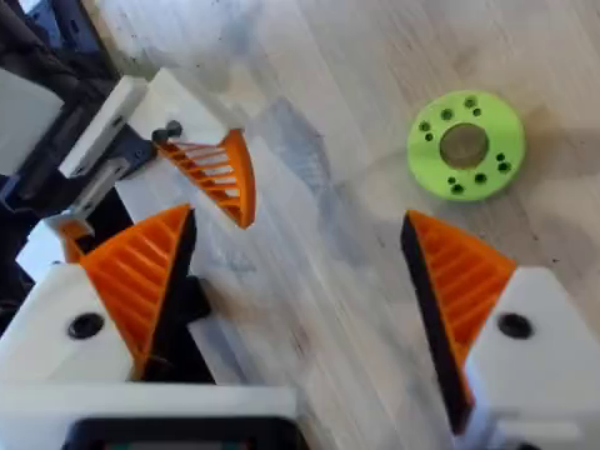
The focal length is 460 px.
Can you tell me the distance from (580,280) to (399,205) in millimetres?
157

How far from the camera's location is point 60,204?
0.301 meters

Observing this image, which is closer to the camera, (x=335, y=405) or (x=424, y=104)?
(x=424, y=104)

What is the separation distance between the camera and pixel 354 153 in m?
0.414

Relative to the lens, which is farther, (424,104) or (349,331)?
(349,331)

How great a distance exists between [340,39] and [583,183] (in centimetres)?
23.0

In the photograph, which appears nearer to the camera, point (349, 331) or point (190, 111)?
point (190, 111)

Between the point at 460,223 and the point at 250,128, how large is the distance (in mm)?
212

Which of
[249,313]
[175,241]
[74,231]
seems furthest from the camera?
[249,313]

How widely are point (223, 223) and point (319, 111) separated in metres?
0.149

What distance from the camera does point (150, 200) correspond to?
49.0cm

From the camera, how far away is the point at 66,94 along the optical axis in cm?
26.2

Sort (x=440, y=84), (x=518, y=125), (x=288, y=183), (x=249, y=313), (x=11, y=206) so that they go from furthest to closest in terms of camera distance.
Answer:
(x=249, y=313) > (x=288, y=183) > (x=440, y=84) > (x=518, y=125) > (x=11, y=206)

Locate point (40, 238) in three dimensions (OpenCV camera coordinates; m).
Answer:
(-0.171, 0.009, 0.298)

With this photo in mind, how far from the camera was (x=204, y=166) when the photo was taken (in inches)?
10.90

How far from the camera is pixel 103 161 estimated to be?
0.297m

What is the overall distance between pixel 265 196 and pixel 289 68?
12.3 centimetres

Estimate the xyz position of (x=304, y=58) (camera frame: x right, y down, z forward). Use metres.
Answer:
(0.004, -0.151, 0.411)

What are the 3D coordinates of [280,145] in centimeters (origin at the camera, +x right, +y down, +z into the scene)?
(-1.9, -7.6, 43.4)

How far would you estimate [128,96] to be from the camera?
25.0 centimetres

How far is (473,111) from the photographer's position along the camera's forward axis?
364 millimetres

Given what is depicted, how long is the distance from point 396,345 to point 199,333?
0.213 m

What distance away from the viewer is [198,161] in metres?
0.277
